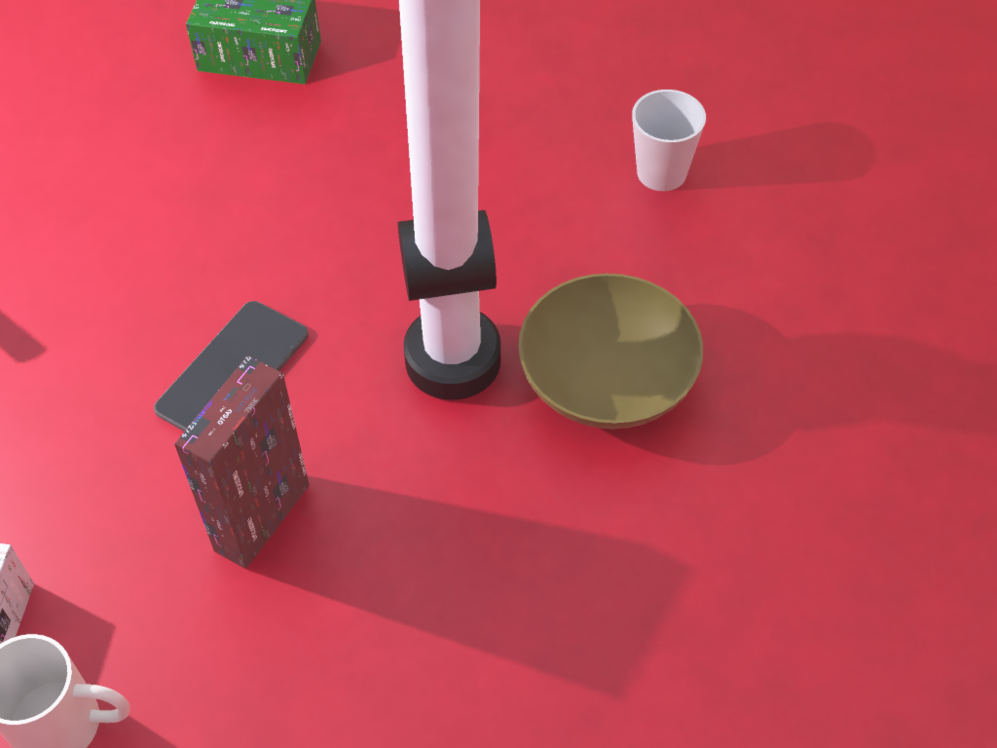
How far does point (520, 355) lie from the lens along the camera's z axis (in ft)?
4.34

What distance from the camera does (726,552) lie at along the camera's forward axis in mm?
1259

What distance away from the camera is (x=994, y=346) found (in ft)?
4.54

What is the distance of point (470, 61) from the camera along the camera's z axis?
38.42 inches

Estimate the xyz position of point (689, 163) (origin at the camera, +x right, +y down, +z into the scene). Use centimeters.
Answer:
(19.8, -21.9, 148.0)

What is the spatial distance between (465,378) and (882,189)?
0.51 m

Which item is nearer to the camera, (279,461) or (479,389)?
(279,461)

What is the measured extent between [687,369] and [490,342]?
7.38 inches

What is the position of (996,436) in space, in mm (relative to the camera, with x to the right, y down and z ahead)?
(462, 58, 1325)

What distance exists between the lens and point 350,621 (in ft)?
4.02

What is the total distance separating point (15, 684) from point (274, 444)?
0.932 feet

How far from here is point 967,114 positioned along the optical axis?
5.124ft

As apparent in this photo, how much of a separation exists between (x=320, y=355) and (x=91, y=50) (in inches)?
20.53

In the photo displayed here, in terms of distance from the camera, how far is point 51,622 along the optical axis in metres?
1.23

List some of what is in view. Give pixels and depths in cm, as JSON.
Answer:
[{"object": "phone", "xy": [225, 355], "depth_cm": 137.6}, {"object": "box", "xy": [244, 461], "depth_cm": 115.9}]

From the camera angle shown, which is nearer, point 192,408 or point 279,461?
point 279,461

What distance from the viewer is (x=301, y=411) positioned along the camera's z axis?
53.07 inches

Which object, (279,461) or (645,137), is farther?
(645,137)
